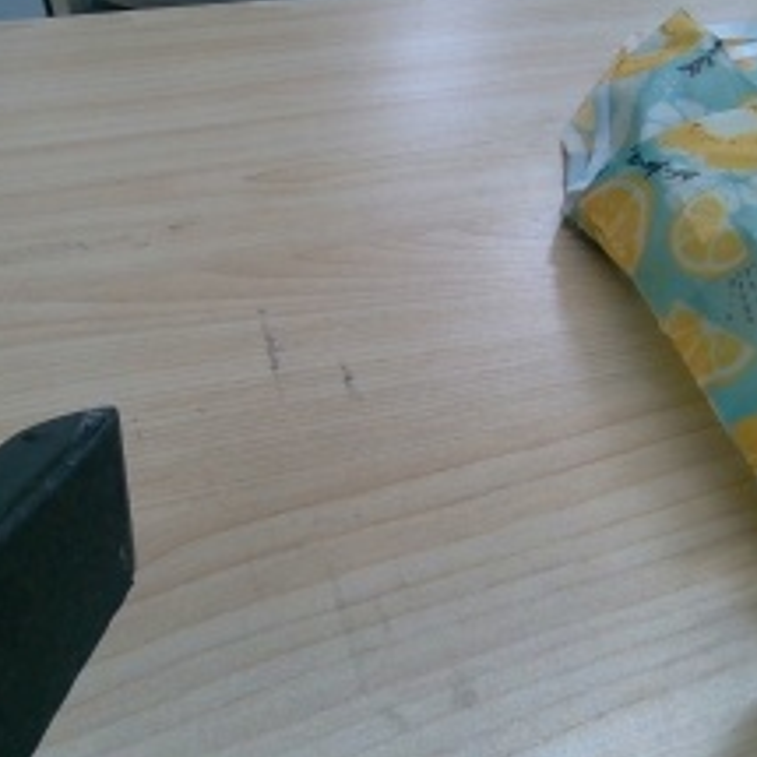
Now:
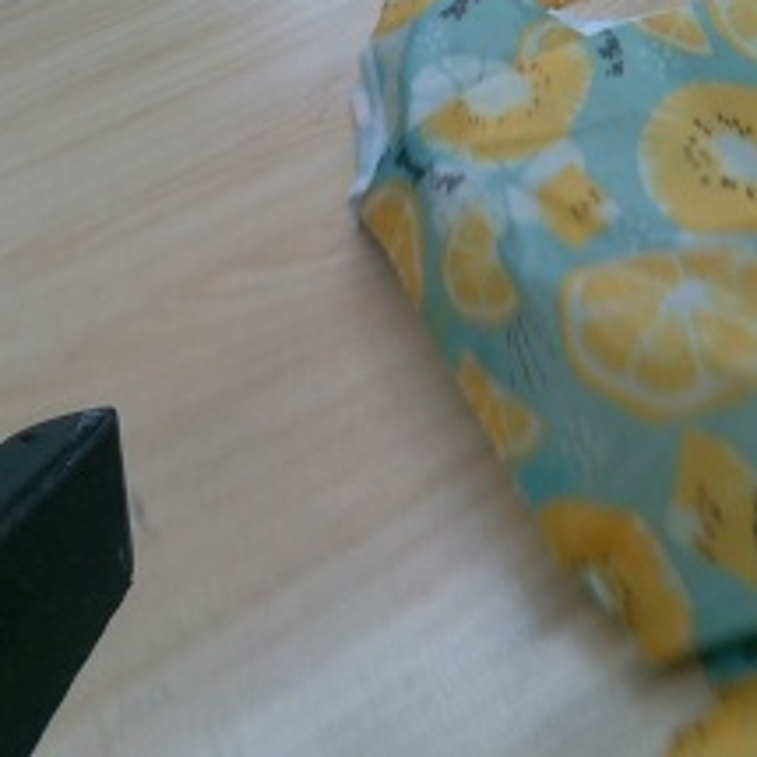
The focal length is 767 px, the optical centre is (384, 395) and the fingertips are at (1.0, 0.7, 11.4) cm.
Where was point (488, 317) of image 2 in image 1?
[713, 268]
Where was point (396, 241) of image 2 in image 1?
[617, 220]
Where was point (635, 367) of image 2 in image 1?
out of view
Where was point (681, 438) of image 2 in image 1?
out of view
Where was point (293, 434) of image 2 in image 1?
[491, 355]
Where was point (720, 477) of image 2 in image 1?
out of view
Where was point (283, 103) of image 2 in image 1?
[502, 127]
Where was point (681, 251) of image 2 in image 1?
out of view
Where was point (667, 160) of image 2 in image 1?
out of view
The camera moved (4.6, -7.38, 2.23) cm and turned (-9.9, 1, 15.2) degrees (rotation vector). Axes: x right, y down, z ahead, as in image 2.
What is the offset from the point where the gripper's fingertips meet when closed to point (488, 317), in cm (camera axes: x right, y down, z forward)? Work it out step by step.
Same point in image 1: (713, 268)
Lens distortion: small
With the camera's turn undone = (713, 268) rotated by (9.9, -1, -15.2) degrees = (650, 43)
Shift in y = 43 − 317 = -274 px
Pixels from centre = 43 − 395 = -352 px
Depth = (focal length × move down − pixels from centre × move ahead) / shift = (767 × (-7.38) − (-352) × 2.23) / (-274) = (-5660.46 − (-784.96)) / (-274) = -4875.5 / (-274) = 17.8 cm
Right of the camera = (x − centre x) × depth / focal length = (488 − 384) × 17.8 / 767 = 2.4 cm
Down from the camera = (y − centre y) × depth / focal length = (317 − 395) × 17.8 / 767 = -1.8 cm
Offset = (right, down, depth) − fingertips = (2.4, -1.8, 17.8) − (1.0, 0.7, 11.4) = (1.4, -2.5, 6.4) cm
Between the fingers? no
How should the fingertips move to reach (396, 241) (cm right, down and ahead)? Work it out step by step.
Same point in image 1: (617, 220)
Lens distortion: small
With the camera's turn undone = (617, 220) rotated by (9.9, -1, -15.2) degrees = (542, 18)
Shift in y = 18 − 241 = -223 px
Pixels from centre = 18 − 395 = -377 px
Depth = (focal length × move down − pixels from centre × move ahead) / shift = (767 × (-7.38) − (-377) × 2.23) / (-223) = (-5660.46 − (-840.71)) / (-223) = -4819.75 / (-223) = 21.6 cm
Right of the camera = (x − centre x) × depth / focal length = (396 − 384) × 21.6 / 767 = 0.3 cm
Down from the camera = (y − centre y) × depth / focal length = (241 − 395) × 21.6 / 767 = -4.3 cm
Offset = (right, down, depth) − fingertips = (0.3, -4.3, 21.6) − (1.0, 0.7, 11.4) = (-0.7, -5.0, 10.2) cm
Between the fingers? no
